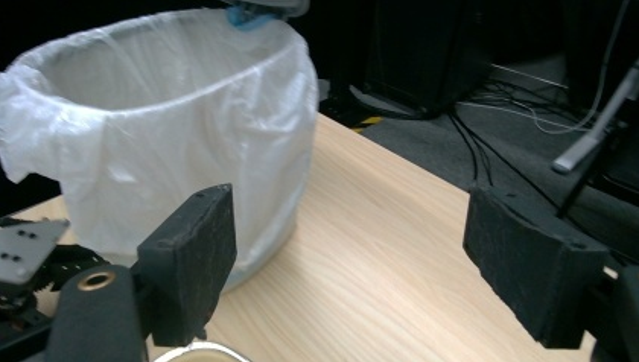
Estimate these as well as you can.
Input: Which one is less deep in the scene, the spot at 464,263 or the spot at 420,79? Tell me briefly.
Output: That's the spot at 464,263.
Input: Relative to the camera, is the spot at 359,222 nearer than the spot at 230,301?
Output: no
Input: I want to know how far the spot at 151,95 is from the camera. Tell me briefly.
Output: The camera is 36.9 centimetres from the spot at 151,95.
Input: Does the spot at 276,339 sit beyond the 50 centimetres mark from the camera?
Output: no
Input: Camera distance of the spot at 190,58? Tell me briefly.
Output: Roughly 37.5 centimetres from the viewpoint.
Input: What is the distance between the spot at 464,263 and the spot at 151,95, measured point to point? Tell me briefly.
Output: Roughly 41.5 centimetres in a straight line.
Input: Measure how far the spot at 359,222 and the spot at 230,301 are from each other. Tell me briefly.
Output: It's about 19.0 centimetres.
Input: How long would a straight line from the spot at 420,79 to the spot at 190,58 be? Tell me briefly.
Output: About 153.1 centimetres apart.
